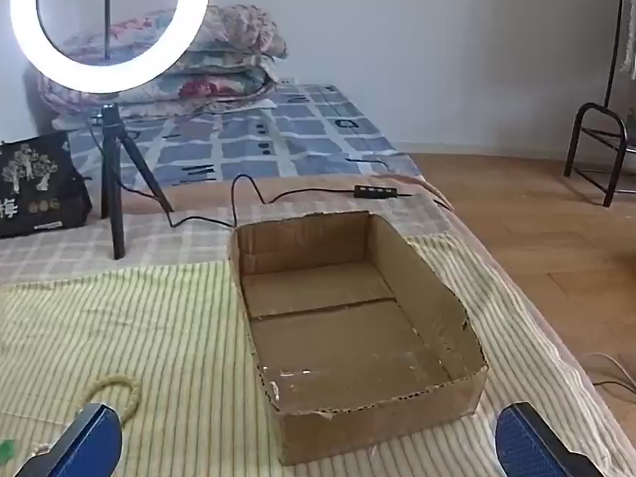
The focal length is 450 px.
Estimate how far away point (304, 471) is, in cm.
30.4
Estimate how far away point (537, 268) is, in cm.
114.3
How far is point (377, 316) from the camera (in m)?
0.442
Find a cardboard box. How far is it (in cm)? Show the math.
Position in the image: (368, 352)
Endpoints: (252, 348), (456, 297)
Span in the image = √((456 − 252)² + (348 − 297)²) = 210 px
Real span ≈ 18.9 cm
Depth = focal length × real span / span in the image = 450 × 18.9 / 210 = 40.5 cm
